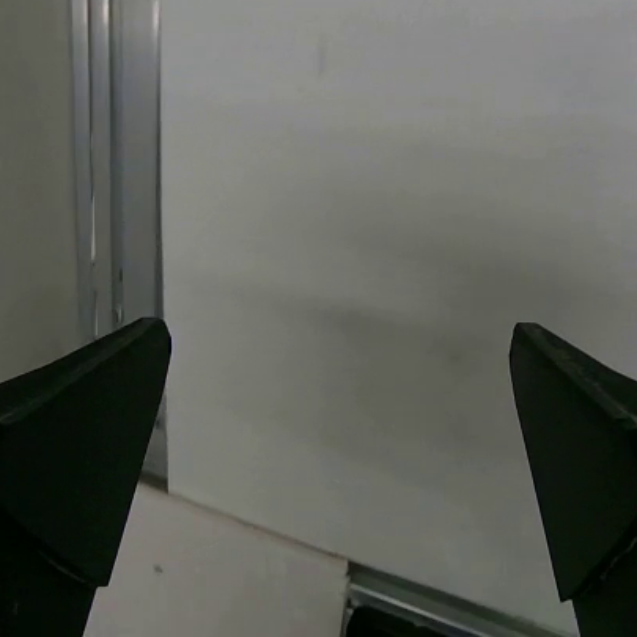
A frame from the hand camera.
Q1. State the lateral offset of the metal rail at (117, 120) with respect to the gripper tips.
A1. left 0.116 m

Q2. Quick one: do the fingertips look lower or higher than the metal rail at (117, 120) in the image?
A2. lower

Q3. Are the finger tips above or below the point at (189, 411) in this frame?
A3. above

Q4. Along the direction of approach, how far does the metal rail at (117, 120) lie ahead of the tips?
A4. about 0.168 m

